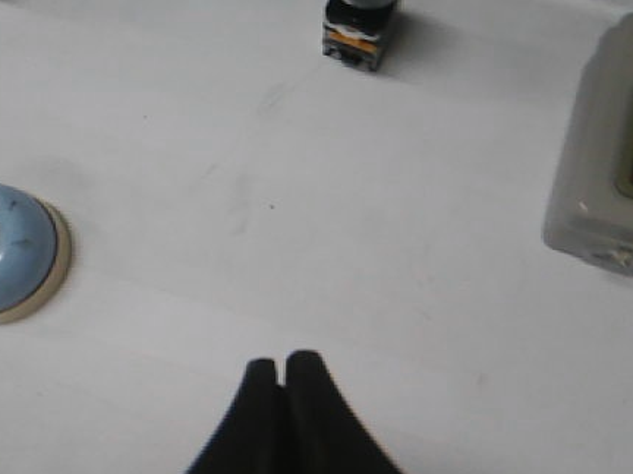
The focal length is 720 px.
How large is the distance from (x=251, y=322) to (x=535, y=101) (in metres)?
0.174

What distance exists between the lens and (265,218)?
33.7cm

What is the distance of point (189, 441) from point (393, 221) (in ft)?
0.439

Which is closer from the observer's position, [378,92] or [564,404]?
[564,404]

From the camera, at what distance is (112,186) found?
1.113 feet

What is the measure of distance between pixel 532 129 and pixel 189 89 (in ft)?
0.551

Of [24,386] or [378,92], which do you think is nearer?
[24,386]

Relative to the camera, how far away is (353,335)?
1.063 ft

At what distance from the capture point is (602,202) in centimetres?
29.2

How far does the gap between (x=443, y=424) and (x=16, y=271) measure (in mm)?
192

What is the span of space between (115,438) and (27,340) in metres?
0.059

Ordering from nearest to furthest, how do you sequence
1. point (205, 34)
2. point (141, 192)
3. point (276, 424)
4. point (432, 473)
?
point (276, 424) < point (432, 473) < point (141, 192) < point (205, 34)

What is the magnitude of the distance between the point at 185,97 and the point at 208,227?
6.9cm

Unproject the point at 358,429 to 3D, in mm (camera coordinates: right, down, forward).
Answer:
(5, 24, 90)

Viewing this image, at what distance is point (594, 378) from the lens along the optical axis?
322mm

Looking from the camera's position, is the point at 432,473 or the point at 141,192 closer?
the point at 432,473

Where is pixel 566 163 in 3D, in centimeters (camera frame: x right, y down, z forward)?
(10.8, -3.2, 31.9)

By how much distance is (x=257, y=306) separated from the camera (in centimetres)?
32.6

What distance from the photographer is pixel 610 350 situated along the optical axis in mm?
326

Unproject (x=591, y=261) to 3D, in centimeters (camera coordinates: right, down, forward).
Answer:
(12.2, 1.1, 33.2)

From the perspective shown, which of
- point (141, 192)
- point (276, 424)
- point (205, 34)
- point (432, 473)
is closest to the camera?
point (276, 424)

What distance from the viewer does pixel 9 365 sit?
0.315 meters

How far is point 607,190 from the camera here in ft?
0.960
